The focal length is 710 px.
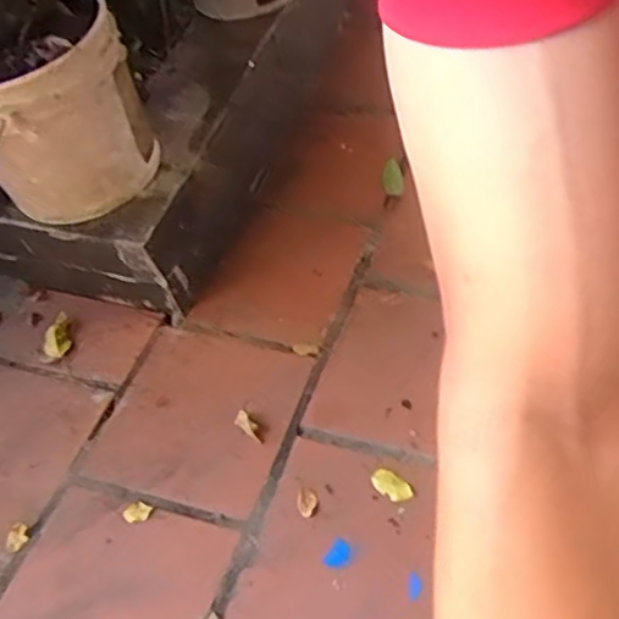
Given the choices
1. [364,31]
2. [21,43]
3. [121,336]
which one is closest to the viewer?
[21,43]

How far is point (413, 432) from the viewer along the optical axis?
1.114 m

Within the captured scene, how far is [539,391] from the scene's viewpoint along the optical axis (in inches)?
8.76

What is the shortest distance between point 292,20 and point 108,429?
3.267ft

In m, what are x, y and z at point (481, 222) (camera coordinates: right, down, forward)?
(0.054, -0.027, 0.217)

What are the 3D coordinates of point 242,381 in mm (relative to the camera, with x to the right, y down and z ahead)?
(-109, 121, 1229)

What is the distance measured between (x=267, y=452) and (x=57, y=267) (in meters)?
0.524

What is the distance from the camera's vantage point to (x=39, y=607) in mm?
1038

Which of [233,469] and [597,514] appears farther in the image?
[233,469]

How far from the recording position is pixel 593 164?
203 millimetres

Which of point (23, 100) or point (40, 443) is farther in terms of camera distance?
point (40, 443)

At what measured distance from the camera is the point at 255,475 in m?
1.116

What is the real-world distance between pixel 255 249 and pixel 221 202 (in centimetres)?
12.1

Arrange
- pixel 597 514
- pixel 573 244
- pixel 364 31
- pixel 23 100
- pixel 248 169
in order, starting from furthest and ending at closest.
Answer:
pixel 364 31 > pixel 248 169 > pixel 23 100 > pixel 597 514 > pixel 573 244

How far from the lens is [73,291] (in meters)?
1.383

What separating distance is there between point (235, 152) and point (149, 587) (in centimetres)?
80.9

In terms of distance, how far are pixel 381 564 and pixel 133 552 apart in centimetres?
36.1

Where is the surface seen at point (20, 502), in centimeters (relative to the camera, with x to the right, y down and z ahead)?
(-44.2, 29.8, 117.1)

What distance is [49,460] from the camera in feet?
3.906

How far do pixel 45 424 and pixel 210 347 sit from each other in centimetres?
28.9

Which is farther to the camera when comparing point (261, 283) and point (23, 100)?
point (261, 283)

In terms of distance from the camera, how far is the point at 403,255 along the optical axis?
1314mm

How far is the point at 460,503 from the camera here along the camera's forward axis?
0.778ft
